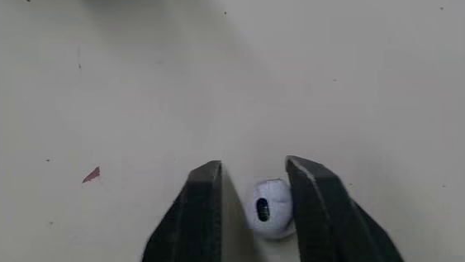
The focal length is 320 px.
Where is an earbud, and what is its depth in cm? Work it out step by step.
Location: (270, 207)
Endpoints: (264, 180), (272, 239)
Span in pixels = sqrt((272 - 264)^2 + (239 - 180)^2) = 60 px
True span: about 1.7 cm
Depth = focal length * true span / span in pixels = 320 * 1.7 / 60 = 9.1 cm
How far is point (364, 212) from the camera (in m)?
0.072
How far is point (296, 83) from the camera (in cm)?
11.9
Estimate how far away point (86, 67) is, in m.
0.123
